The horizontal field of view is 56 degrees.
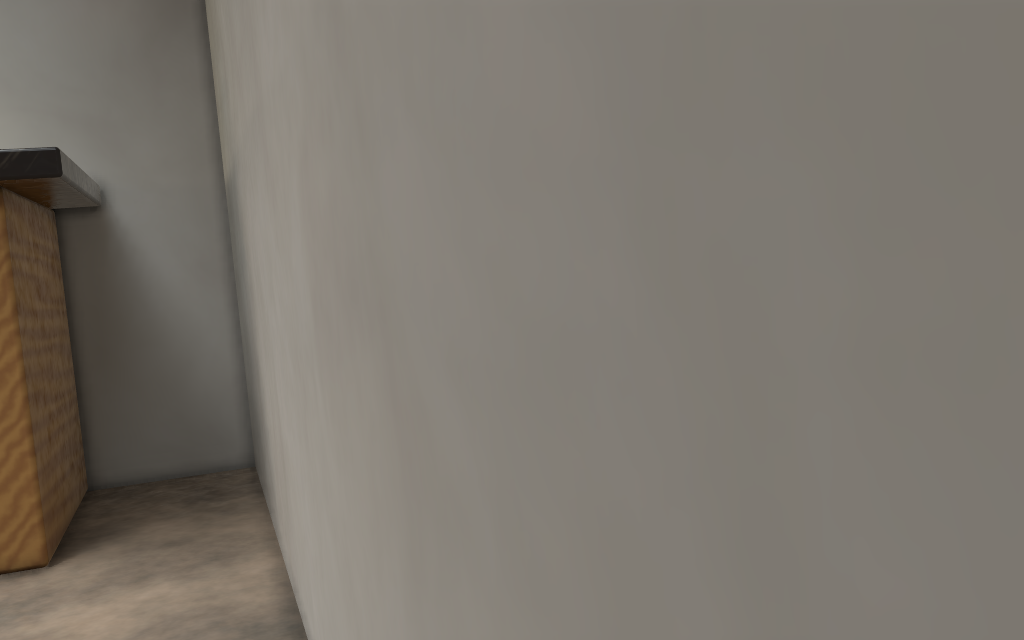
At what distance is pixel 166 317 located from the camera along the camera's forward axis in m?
2.703

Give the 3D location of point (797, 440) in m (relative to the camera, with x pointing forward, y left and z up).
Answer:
(0.175, -0.052, -0.022)

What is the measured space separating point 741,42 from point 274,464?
1.756 m

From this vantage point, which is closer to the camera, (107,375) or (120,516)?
(120,516)

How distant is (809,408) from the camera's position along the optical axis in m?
0.170

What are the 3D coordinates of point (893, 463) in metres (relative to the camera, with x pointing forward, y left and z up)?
(0.150, -0.060, -0.022)

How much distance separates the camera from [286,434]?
143.4 centimetres

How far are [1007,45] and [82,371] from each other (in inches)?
110.85

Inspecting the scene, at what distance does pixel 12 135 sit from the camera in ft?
8.411

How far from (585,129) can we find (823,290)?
0.105 meters

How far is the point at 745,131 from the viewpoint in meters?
0.180

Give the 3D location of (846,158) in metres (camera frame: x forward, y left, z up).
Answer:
(0.153, -0.053, 0.026)

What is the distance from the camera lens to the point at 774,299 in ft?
0.580

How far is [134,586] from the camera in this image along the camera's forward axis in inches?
70.49

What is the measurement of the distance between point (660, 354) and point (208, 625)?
4.967 feet

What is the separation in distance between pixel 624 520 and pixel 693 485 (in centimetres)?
4.4

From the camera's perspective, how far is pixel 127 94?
2647 mm

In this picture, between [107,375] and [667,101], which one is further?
[107,375]

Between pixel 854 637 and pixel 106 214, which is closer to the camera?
pixel 854 637

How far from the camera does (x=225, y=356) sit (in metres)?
2.757

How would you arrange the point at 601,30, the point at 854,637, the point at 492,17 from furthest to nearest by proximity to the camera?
the point at 492,17, the point at 601,30, the point at 854,637

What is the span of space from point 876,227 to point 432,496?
1.193 ft

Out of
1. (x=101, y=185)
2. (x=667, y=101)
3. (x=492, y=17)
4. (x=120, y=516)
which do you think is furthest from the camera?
(x=101, y=185)
